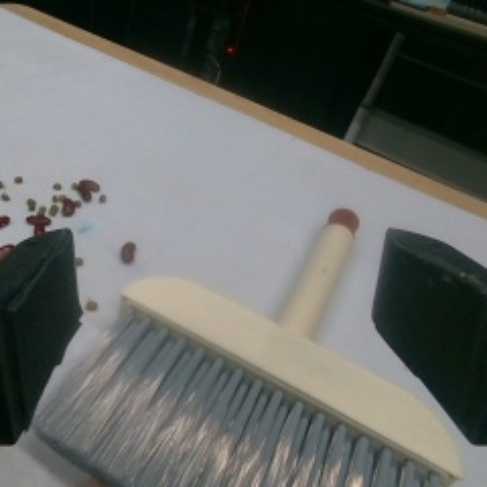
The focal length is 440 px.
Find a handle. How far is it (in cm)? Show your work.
Pixel: (305, 309)
Endpoints: (307, 264), (338, 279)
Span in pixels = sqrt((338 - 307)^2 + (279 - 264)^2) = 34 px
True span ≈ 2.1 cm
Depth = focal length * true span / span in pixels = 440 * 2.1 / 34 = 27.2 cm
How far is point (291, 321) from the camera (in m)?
0.24
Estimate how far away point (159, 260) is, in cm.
26.5
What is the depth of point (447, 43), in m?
1.00
